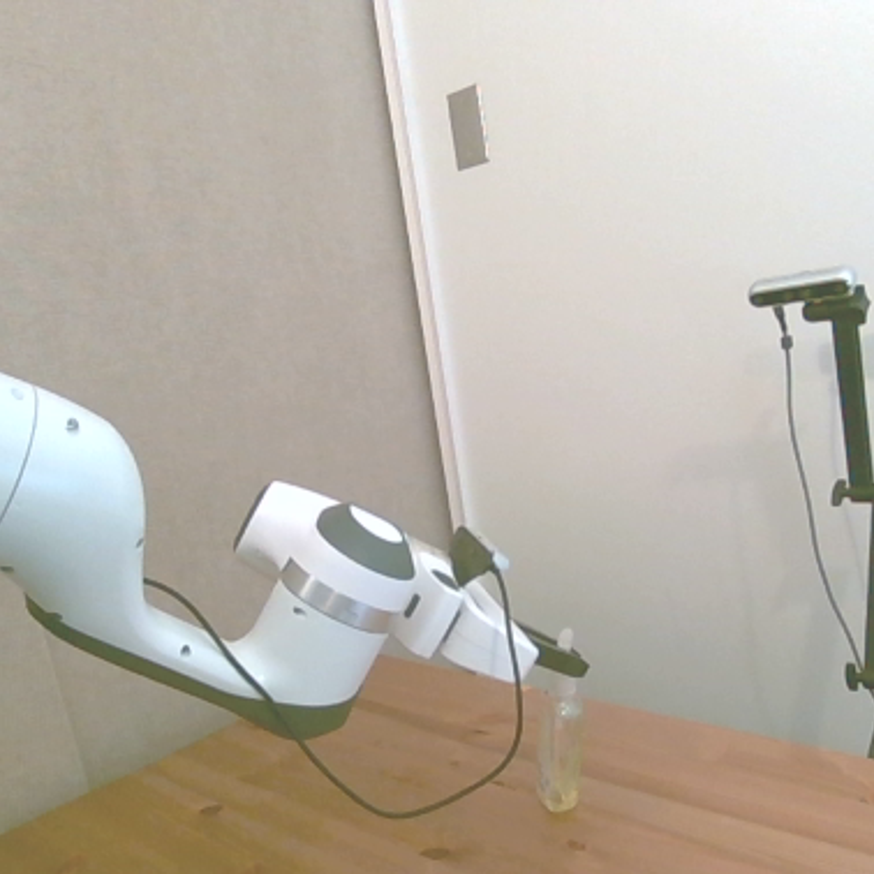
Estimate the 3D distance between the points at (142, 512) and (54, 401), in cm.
7.7
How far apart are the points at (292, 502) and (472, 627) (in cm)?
17.8
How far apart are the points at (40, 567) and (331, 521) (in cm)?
21.4
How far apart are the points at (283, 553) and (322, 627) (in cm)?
7.2
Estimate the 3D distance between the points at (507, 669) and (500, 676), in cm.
0.8
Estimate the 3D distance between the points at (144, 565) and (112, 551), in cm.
2.8
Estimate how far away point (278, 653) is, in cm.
68.0
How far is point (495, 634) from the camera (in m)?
0.761
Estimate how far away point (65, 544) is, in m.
0.519
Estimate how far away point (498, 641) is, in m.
0.762
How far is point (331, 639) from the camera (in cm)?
67.8
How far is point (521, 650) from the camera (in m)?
0.769
